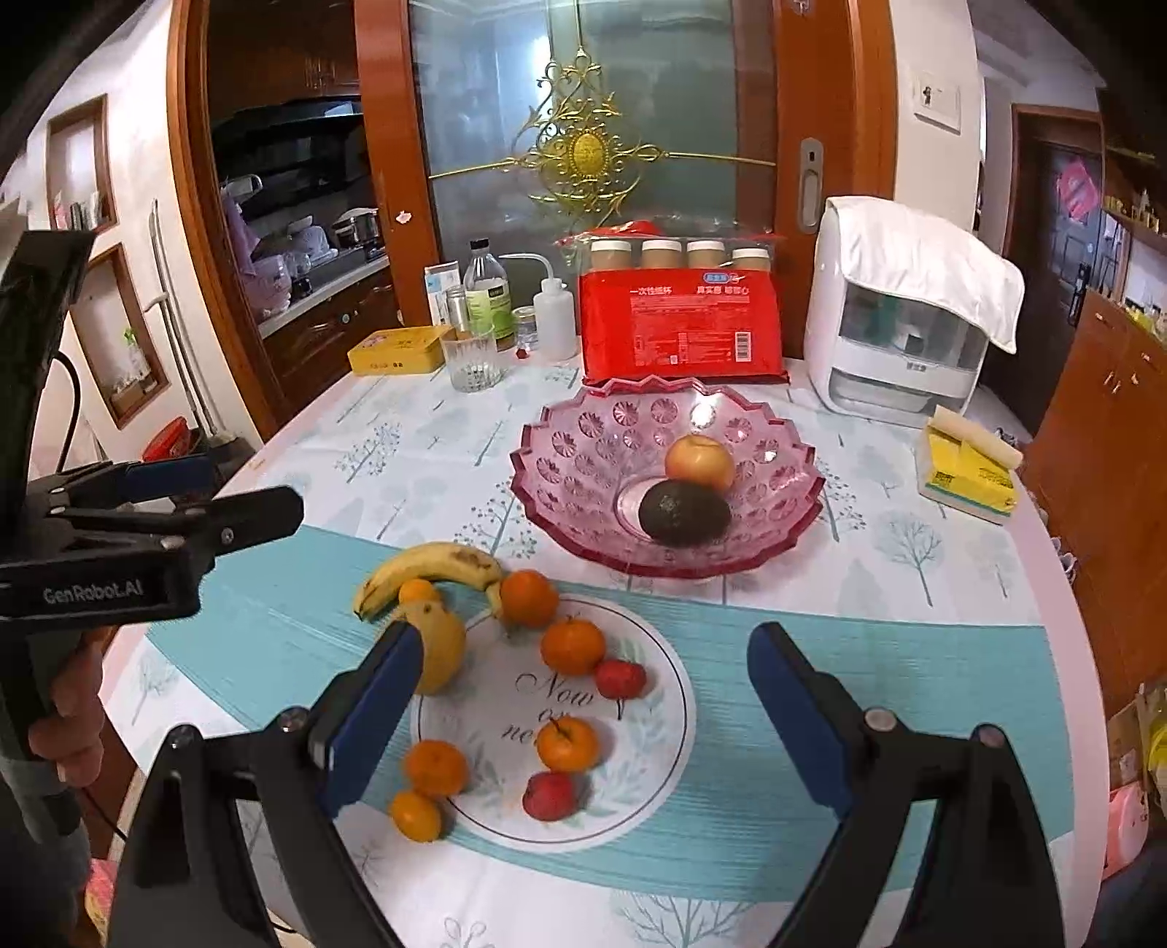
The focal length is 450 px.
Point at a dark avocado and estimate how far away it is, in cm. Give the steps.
Location: (678, 511)
Opposite edges: (638, 513), (730, 513)
Apparent span = 730 - 638 = 92 px
Actual span ≈ 8.0 cm
Distance from the camera = focal length × actual span / apparent span = 450 × 8.0 / 92 = 39.1 cm
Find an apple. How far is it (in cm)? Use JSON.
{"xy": [548, 798], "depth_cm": 21.9}
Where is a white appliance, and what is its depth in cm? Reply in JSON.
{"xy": [905, 311], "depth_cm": 41.3}
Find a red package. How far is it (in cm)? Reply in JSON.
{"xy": [670, 324], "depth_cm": 54.5}
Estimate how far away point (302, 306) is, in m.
1.249
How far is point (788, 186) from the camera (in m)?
0.501
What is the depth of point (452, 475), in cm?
48.8
